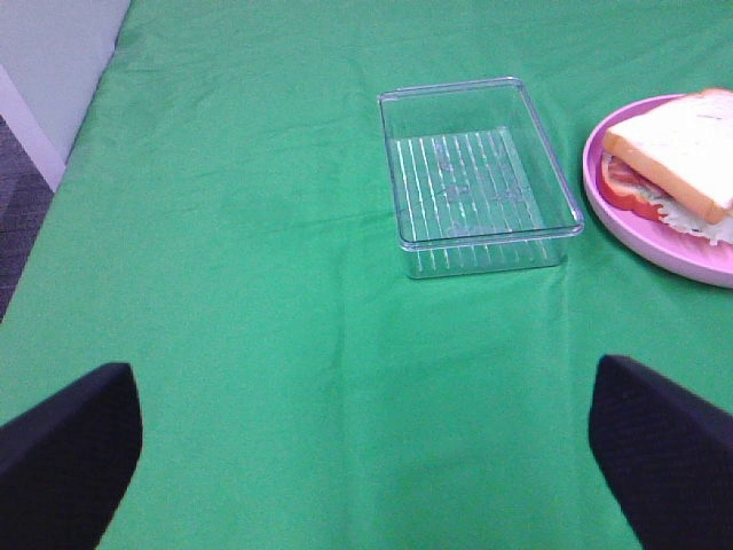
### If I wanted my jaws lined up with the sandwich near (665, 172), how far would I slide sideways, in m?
0.233 m right, approximately.

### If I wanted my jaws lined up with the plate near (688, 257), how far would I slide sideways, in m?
0.248 m right, approximately.

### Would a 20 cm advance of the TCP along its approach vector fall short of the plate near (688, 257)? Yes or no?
yes

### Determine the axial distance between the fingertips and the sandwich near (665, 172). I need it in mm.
319 mm ahead.

